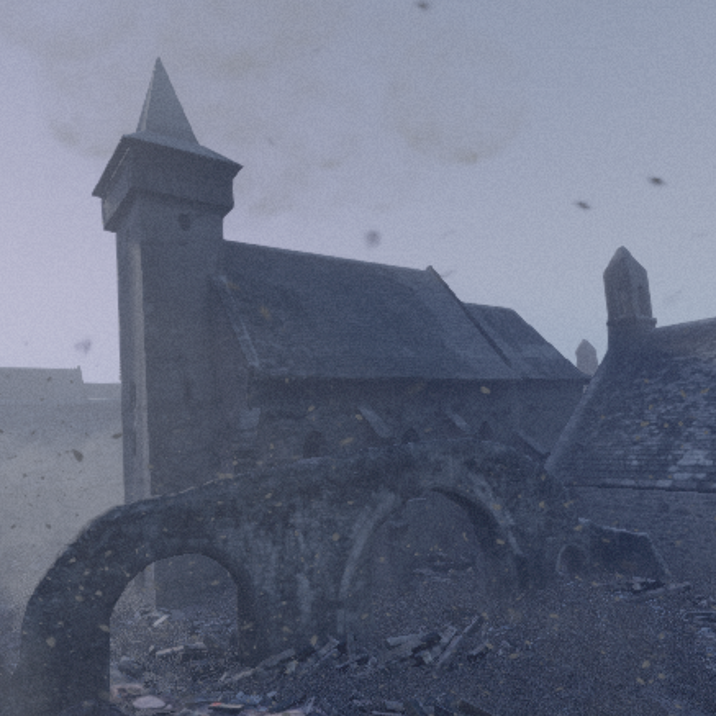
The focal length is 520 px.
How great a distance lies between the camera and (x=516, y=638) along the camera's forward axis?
1223cm

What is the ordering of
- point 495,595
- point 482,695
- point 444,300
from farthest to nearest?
point 444,300, point 495,595, point 482,695

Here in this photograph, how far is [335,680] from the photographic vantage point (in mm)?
10039

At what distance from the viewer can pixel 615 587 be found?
52.0ft

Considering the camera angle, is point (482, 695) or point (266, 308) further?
point (266, 308)

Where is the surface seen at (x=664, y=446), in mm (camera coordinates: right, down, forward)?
(10774, 3217, 20002)

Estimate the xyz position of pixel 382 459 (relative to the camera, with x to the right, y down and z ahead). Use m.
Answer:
(0.56, 2.62, 13.48)

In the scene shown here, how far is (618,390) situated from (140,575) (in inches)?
811

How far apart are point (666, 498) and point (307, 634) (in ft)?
44.6

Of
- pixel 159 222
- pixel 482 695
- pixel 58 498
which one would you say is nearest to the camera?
pixel 482 695

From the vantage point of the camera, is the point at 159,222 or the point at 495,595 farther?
the point at 159,222

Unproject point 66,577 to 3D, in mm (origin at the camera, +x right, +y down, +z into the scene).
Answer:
(-5466, 4098, 9010)

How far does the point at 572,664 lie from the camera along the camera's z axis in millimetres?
11016

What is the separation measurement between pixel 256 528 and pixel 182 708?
371 cm

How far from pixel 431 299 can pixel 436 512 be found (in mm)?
10525

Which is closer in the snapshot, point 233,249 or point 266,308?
point 266,308

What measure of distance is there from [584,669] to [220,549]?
771 cm

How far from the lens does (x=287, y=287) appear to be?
67.8 ft

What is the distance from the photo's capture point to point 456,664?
36.8 feet

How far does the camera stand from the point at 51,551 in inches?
909

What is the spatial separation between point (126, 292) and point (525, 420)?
18.1 metres

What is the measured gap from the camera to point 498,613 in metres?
13.9

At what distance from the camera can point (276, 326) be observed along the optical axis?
18.4 metres
